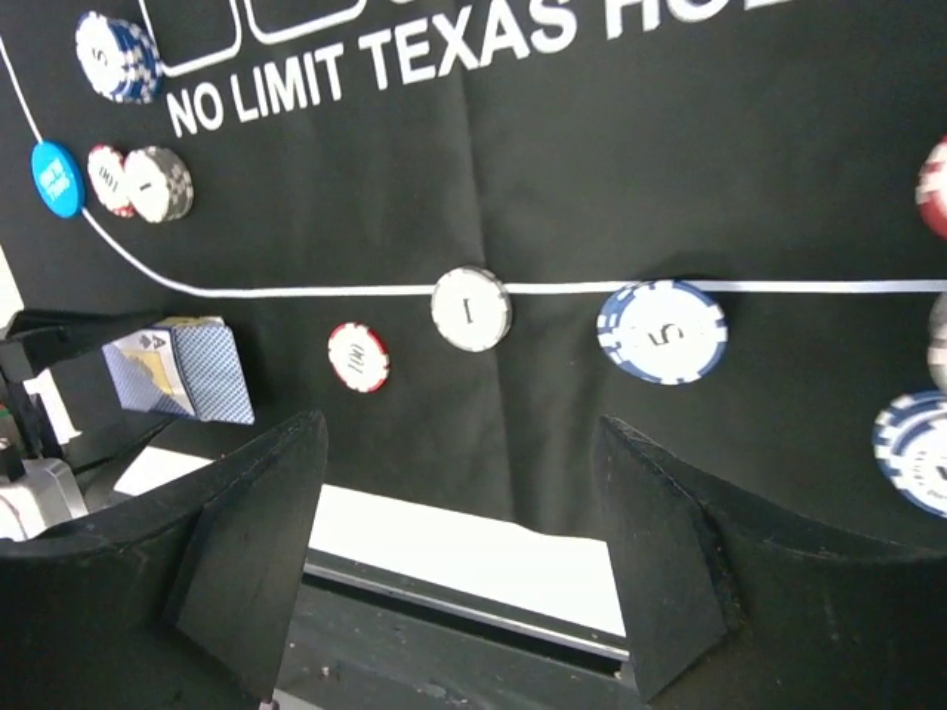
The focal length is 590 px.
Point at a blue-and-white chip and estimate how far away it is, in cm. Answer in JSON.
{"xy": [662, 332], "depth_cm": 21.4}
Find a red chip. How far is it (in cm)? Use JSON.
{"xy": [358, 357], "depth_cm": 32.0}
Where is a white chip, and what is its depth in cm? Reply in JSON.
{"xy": [471, 308], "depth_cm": 27.1}
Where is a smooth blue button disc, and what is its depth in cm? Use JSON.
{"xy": [56, 178], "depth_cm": 39.5}
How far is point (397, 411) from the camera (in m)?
0.33
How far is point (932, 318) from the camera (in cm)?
18.9
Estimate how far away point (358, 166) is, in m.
0.28
